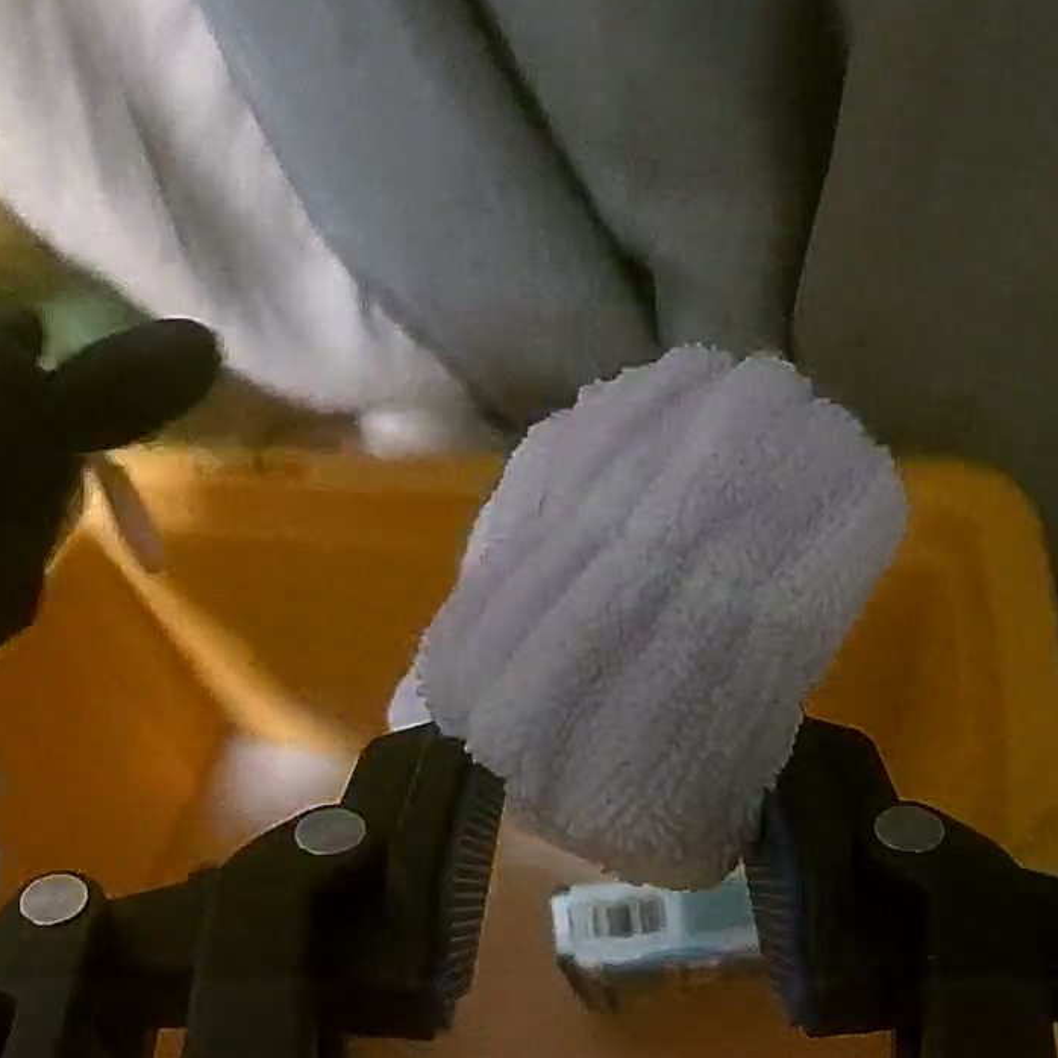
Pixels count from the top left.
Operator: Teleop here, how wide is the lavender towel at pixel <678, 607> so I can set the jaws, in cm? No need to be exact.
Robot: 4
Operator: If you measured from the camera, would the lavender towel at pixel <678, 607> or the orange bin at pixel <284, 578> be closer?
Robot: lavender towel
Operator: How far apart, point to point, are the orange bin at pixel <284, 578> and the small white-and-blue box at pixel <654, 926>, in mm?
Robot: 145
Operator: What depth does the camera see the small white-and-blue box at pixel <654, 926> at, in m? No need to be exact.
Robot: 0.21
